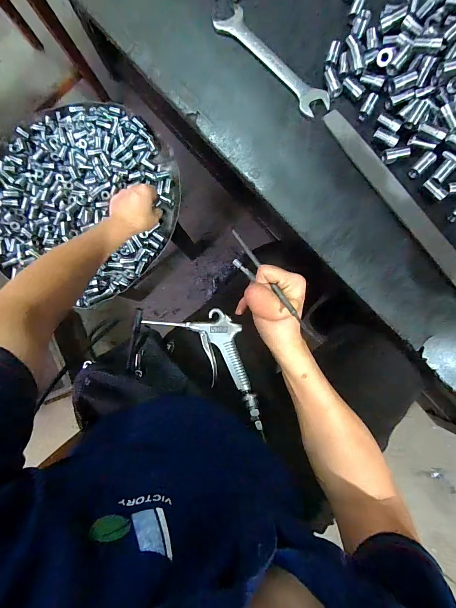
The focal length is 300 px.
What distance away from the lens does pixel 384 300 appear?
334 mm

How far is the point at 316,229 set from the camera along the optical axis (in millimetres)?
347

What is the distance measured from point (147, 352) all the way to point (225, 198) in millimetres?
630

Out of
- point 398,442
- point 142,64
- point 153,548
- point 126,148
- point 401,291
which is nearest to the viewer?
point 153,548

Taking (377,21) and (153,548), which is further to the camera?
(377,21)

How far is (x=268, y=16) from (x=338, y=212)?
0.818 feet

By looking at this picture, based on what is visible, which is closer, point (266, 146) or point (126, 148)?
point (266, 146)

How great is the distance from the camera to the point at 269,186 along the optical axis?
1.159ft

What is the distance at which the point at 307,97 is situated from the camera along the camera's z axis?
13.53 inches

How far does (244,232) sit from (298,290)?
62.9 centimetres

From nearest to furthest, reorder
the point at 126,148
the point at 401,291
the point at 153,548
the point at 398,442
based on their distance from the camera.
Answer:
1. the point at 153,548
2. the point at 401,291
3. the point at 126,148
4. the point at 398,442

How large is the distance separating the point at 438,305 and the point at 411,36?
28.9cm

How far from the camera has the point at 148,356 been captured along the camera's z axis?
0.446 metres

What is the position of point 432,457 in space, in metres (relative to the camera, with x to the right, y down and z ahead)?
(0.589, 0.441, 0.874)

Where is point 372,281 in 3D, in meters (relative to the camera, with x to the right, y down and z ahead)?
(0.162, -0.025, 0.338)

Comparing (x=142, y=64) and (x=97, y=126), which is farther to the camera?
(x=97, y=126)

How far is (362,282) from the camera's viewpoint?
13.36 inches

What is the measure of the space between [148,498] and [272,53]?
0.460 m

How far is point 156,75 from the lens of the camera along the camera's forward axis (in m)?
0.375

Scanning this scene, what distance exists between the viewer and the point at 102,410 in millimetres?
427

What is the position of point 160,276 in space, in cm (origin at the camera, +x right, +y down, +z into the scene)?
(-21.2, -8.6, 92.7)

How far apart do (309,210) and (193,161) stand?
2.201 ft

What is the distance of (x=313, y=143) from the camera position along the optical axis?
34.8cm
